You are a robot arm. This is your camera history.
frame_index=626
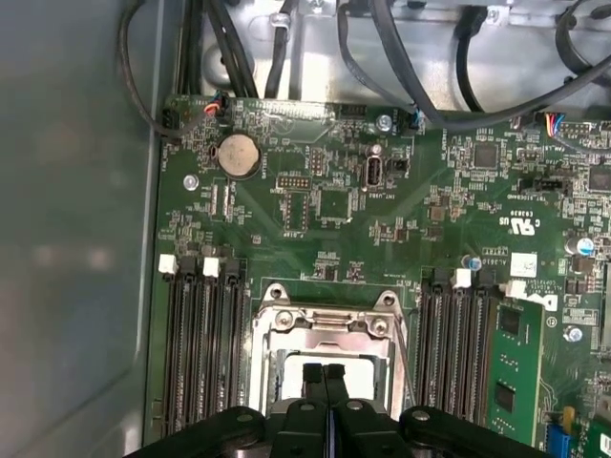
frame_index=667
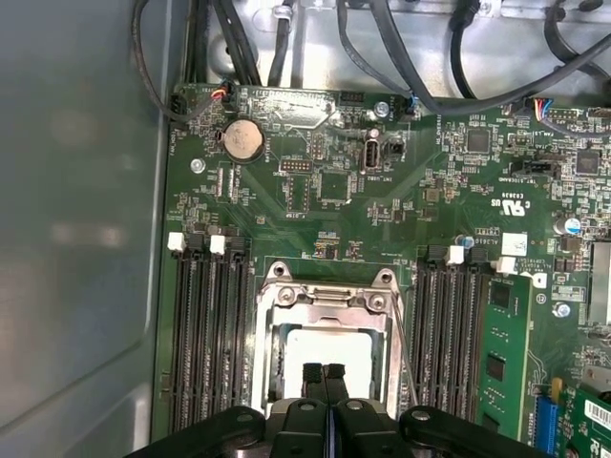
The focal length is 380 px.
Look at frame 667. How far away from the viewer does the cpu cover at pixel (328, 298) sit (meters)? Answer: 0.192 metres.
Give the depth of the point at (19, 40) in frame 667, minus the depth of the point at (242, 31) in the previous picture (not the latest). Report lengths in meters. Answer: -0.109 metres.
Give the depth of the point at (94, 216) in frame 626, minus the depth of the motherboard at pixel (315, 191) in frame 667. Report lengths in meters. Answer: -0.059 metres.
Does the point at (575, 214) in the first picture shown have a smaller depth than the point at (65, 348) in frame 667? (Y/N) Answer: N.
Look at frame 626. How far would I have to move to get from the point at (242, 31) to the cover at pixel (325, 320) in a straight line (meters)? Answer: 0.161 metres.
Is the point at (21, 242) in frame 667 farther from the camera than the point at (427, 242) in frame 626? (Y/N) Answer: N.
